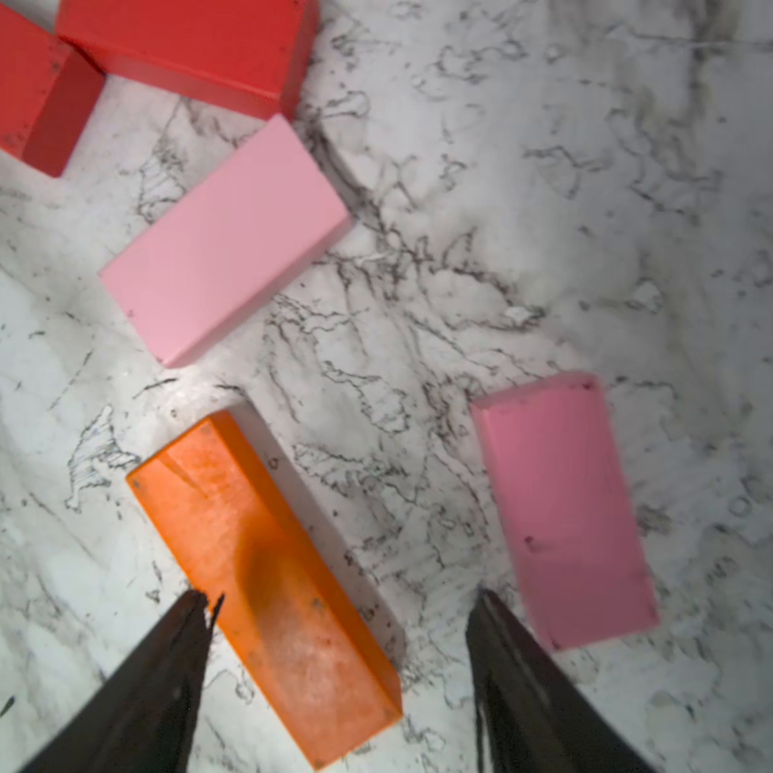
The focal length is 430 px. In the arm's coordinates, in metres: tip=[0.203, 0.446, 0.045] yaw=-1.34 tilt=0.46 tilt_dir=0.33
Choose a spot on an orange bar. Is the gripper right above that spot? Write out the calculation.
Orange bar: at (265, 589)
Where the gripper would land: (351, 565)
Error right in the picture ~ -0.022 m
Error up in the picture ~ -0.001 m
Picture right, in the arm's axes = (cos(yaw), sin(yaw)) = (cos(-1.34), sin(-1.34)) = (0.229, -0.973)
Picture up, in the arm's axes = (-sin(yaw), cos(yaw)) = (0.973, 0.229)
Move = error right * picture right + error up * picture up = -0.022 * (0.229, -0.973) + (-0.001) * (0.973, 0.229) = (-0.006, 0.021) m
New position = tip + move = (0.203, 0.446) + (-0.006, 0.021) = (0.197, 0.467) m
Length of the move = sqrt((-0.006)**2 + 0.021**2) = 0.022 m
Lined up (within 0.02 m)? 0.022 >= 0.02, so no
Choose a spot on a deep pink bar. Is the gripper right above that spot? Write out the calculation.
Deep pink bar: at (566, 507)
Where the gripper would land: (351, 565)
Error right in the picture ~ 0.053 m
Error up in the picture ~ 0.021 m
Picture right, in the arm's axes = (cos(yaw), sin(yaw)) = (cos(-1.34), sin(-1.34)) = (0.229, -0.973)
Picture up, in the arm's axes = (-sin(yaw), cos(yaw)) = (0.973, 0.229)
Move = error right * picture right + error up * picture up = 0.053 * (0.229, -0.973) + 0.021 * (0.973, 0.229) = (0.033, -0.047) m
New position = tip + move = (0.203, 0.446) + (0.033, -0.047) = (0.236, 0.399) m
Length of the move = sqrt(0.033**2 + (-0.047)**2) = 0.057 m
Lined up (within 0.02 m)? 0.057 >= 0.02, so no
